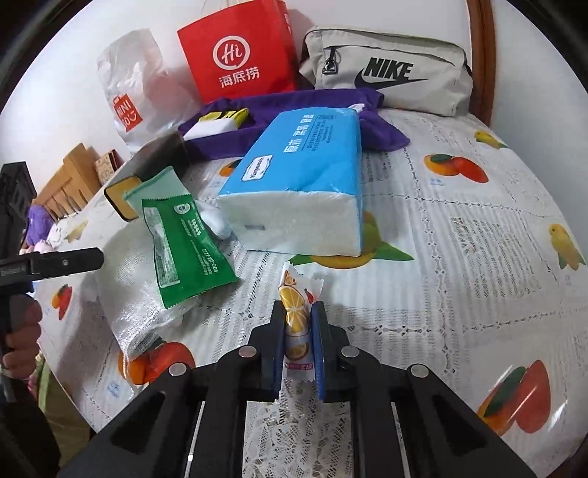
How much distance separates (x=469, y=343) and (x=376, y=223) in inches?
4.42

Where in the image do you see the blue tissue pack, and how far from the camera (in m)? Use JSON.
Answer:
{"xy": [294, 184], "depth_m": 0.122}

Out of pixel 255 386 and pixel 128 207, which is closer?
pixel 255 386

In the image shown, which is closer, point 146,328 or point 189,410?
point 189,410

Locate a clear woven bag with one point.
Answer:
[135,305]

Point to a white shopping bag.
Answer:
(135, 85)

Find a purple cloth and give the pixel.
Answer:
[294, 107]

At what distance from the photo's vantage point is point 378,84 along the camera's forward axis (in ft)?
1.031

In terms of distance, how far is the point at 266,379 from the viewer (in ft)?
0.209

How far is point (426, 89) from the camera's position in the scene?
29.0 centimetres

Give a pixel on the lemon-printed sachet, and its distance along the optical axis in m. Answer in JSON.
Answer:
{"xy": [298, 324], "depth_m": 0.105}

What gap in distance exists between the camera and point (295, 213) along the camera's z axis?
132 millimetres

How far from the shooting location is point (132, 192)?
189mm

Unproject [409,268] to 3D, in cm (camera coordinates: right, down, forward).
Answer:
(7.4, 1.2, 13.9)

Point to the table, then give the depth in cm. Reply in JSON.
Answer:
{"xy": [459, 235], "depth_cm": 14.6}

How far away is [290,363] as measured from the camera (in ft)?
0.333

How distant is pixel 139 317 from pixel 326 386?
12.8 centimetres

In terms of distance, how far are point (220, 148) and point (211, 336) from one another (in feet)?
0.829

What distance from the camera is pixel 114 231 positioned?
244mm

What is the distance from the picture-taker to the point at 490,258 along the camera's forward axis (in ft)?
0.417

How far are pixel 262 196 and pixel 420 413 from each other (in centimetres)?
12.4

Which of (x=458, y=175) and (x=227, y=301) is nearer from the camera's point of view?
(x=227, y=301)

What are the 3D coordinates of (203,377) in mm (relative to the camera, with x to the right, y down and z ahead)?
(-33, 44, 64)
